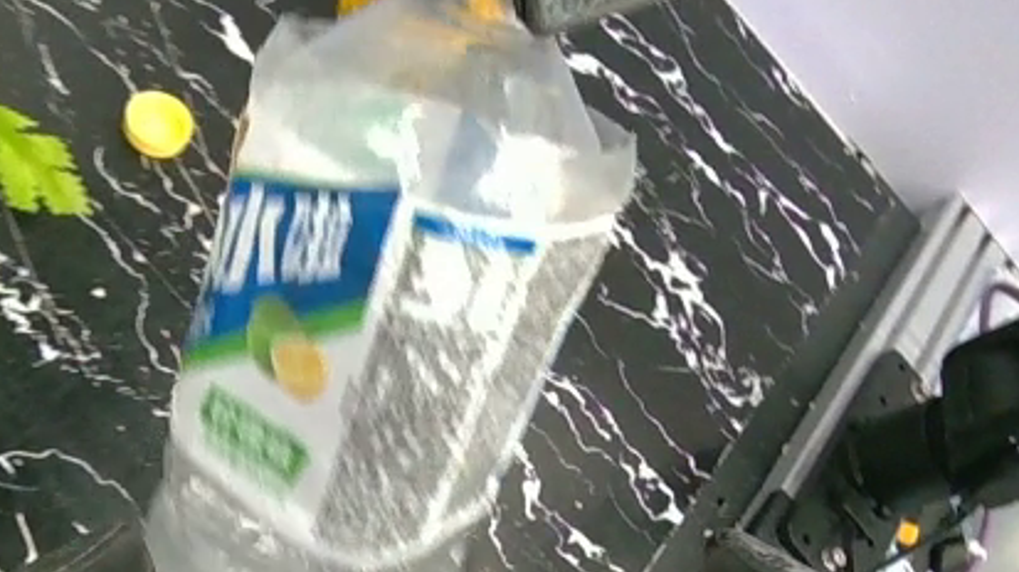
Prompt: Could you tell me whether the yellow cap at (161, 124) would fit into a gap 3 inches wide?
Response: Yes

Prompt: Which is more close to camera, the yellow cap at (161, 124) or the bottle at (430, 186)?
Response: The bottle

Prompt: Now find how far the yellow cap at (161, 124) is from the bottle at (430, 186). A rough figure will do. Don't use digits.
Response: Fourteen inches

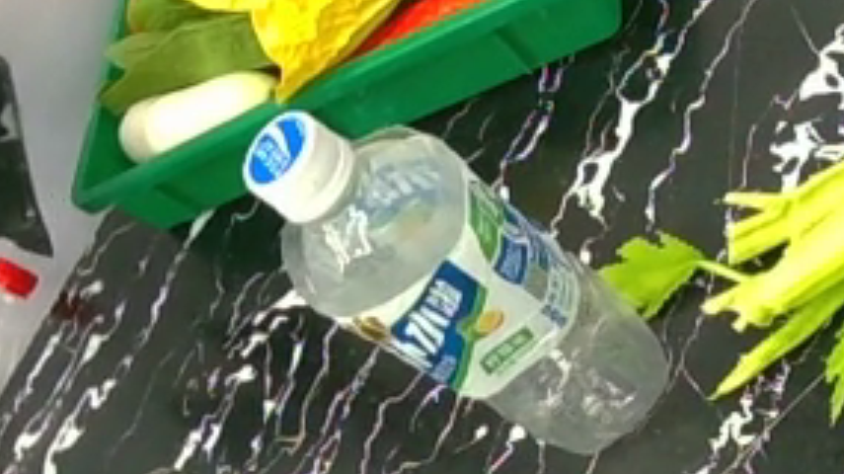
Prompt: Could you tell me whether the bottle at (404, 250) would fit into a gap 1 inch wide?
Response: No

Prompt: Which is more close to camera, the red cap or the bottle at (404, 250)?
Response: The bottle

Prompt: Now find how far the bottle at (404, 250) is from the red cap at (1, 274). A rough figure will do. Don't use digits.
Response: Twenty-one inches

